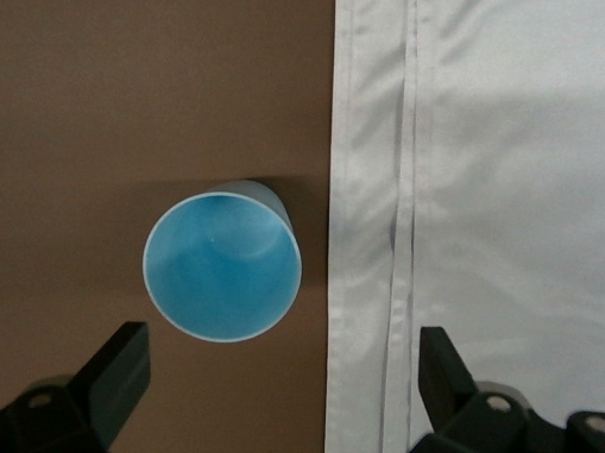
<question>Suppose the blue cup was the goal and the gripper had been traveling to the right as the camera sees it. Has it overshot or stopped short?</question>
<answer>Overshot</answer>
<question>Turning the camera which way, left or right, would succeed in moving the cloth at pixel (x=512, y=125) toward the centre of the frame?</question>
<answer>Right</answer>
